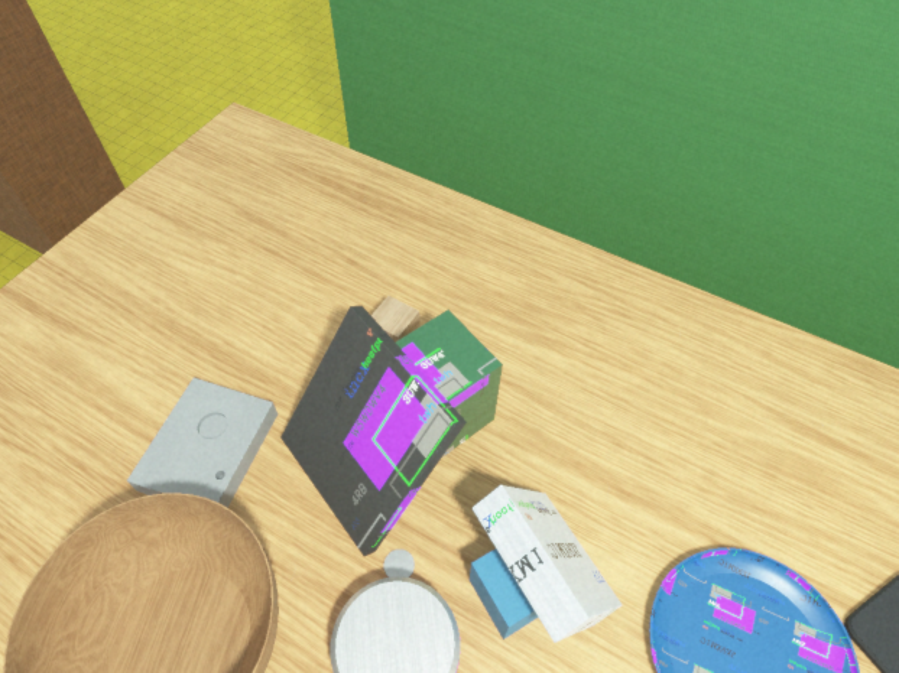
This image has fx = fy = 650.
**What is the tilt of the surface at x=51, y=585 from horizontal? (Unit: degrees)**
83

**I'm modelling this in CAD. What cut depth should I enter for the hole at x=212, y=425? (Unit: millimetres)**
4

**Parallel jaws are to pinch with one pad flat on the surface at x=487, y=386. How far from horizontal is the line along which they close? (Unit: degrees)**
0

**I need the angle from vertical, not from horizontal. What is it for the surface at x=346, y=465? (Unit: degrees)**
37

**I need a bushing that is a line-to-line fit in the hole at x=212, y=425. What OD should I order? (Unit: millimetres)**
24

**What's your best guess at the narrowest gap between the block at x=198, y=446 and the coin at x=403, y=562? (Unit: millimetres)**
131

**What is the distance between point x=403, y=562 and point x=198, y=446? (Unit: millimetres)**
186

